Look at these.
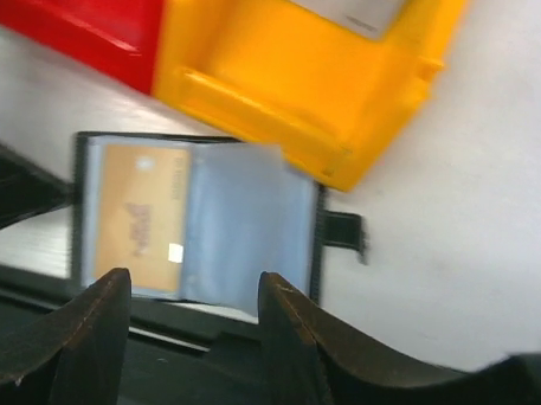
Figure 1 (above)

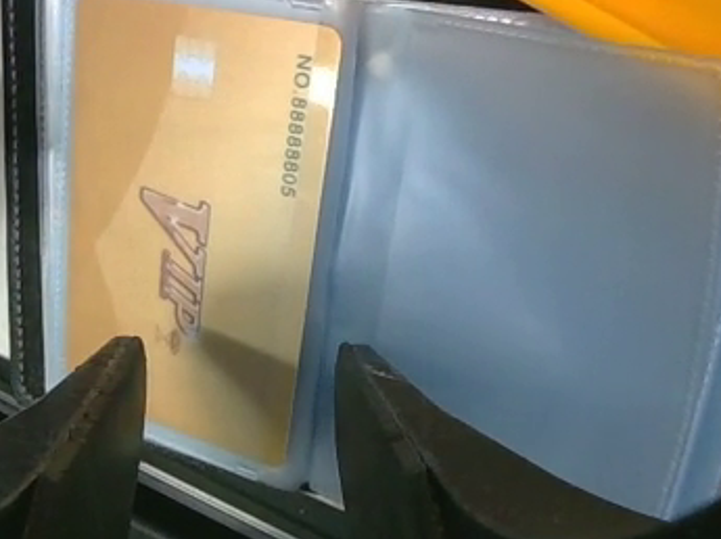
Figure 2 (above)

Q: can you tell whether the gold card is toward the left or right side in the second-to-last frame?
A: Left
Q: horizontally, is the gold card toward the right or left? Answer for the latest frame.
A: Left
